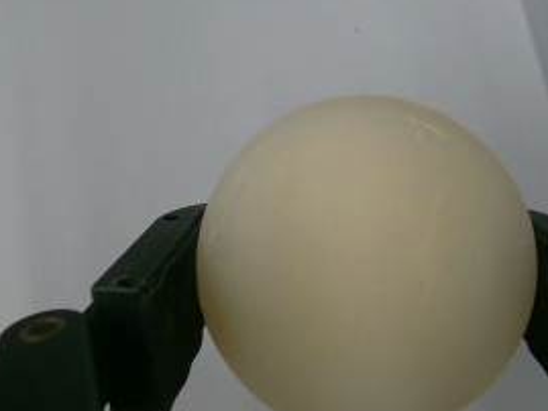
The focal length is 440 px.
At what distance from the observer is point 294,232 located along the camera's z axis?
6.8 centimetres

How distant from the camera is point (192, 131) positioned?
16.7 centimetres

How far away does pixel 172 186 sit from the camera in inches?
6.50

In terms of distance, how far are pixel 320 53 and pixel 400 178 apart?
111 mm

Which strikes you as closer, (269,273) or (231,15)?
(269,273)

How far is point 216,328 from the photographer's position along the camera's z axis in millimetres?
74

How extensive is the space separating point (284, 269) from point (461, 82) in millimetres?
122

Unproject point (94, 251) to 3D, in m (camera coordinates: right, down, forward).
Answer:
(-0.064, 0.016, 0.166)

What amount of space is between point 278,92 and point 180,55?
1.63 inches

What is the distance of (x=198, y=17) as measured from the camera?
0.17m

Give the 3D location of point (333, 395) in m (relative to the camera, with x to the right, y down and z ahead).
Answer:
(0.009, 0.029, 0.068)

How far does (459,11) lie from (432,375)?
0.14 meters

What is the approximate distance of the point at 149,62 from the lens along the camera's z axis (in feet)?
0.57

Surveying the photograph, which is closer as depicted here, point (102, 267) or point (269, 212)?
point (269, 212)

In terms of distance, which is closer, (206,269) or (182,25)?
(206,269)

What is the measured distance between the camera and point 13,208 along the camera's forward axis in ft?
0.57

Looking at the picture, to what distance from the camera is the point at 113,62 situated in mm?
177

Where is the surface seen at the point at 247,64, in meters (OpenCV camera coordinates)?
(-0.010, -0.054, 0.168)

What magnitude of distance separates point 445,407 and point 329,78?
0.405 feet

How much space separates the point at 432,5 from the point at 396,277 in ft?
0.44

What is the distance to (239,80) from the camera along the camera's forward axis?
0.549 feet
